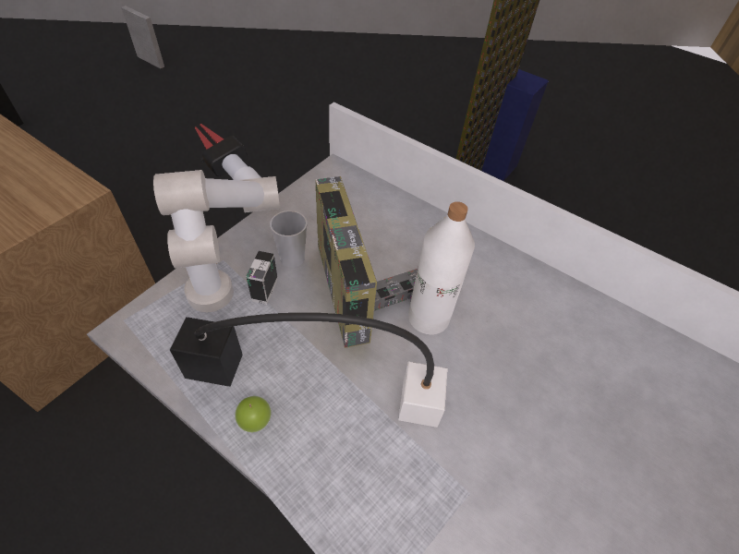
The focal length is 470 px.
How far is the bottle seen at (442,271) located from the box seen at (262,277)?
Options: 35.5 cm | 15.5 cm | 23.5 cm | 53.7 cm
35.5 cm
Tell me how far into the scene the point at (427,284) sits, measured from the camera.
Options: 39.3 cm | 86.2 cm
86.2 cm
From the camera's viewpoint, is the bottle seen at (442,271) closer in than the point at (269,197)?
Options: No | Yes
Yes
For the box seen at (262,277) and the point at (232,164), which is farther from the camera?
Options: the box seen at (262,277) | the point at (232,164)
the point at (232,164)
